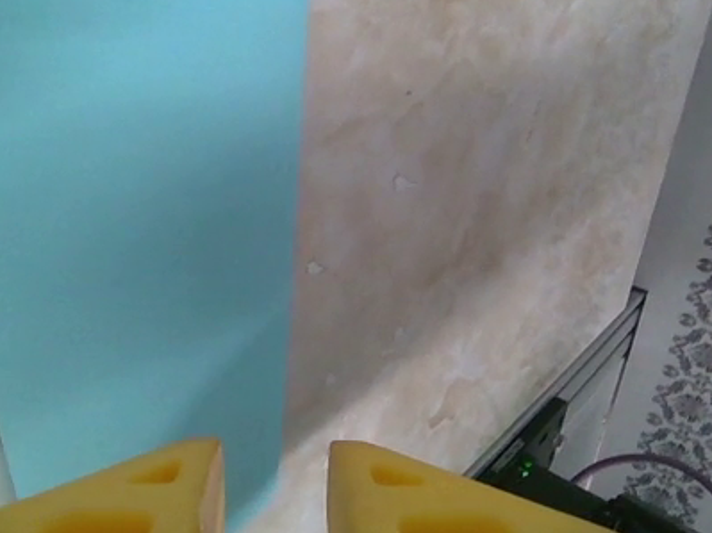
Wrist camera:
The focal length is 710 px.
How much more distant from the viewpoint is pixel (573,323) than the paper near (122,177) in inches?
Around 15.3 in deeper.
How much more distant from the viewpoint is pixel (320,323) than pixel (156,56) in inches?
Around 3.9 in deeper.
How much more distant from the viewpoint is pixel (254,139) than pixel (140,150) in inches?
Around 1.2 in deeper.
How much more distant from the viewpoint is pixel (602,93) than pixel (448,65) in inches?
Around 6.2 in deeper.
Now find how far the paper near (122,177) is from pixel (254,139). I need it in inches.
1.7 in or so.
